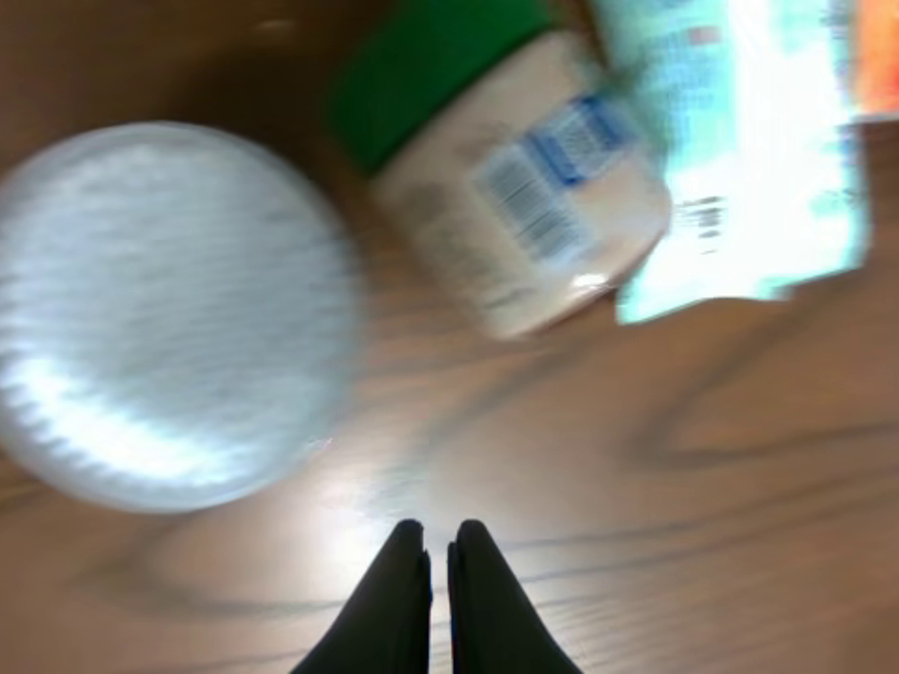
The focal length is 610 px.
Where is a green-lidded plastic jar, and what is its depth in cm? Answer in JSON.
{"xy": [486, 133], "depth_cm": 13.8}
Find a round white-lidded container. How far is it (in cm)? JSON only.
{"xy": [156, 309], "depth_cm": 11.9}
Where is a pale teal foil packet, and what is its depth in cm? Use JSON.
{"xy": [731, 66], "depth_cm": 17.9}
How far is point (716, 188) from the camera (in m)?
0.19
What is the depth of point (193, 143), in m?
0.12
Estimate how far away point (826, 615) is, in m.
0.24
